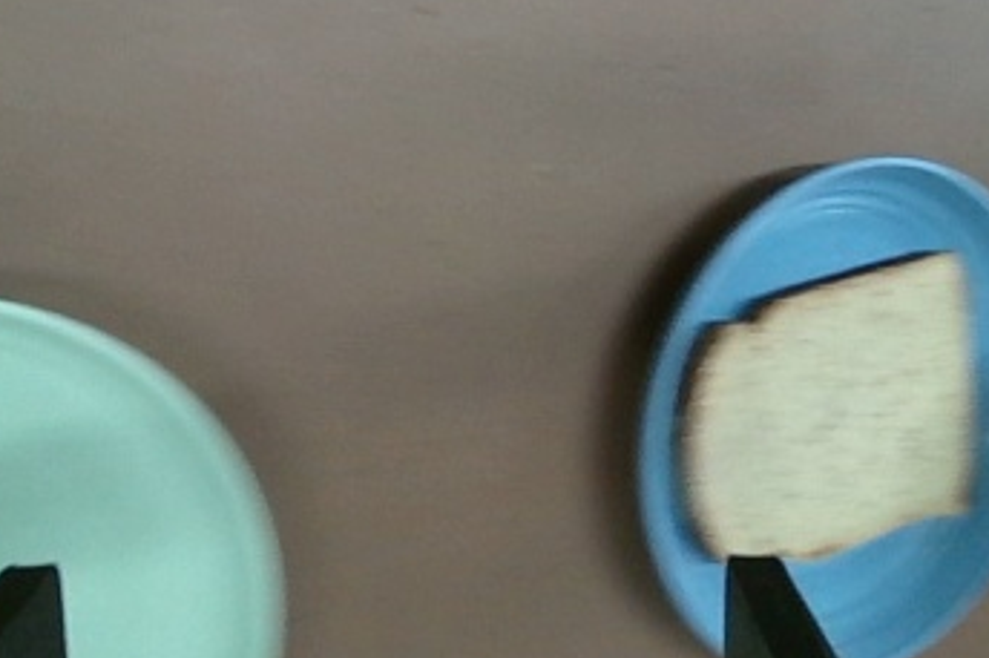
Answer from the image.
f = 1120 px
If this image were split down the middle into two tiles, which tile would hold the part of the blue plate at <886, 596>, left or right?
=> right
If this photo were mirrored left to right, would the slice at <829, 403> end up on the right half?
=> no
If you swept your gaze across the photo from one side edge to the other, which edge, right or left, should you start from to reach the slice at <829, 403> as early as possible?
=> right
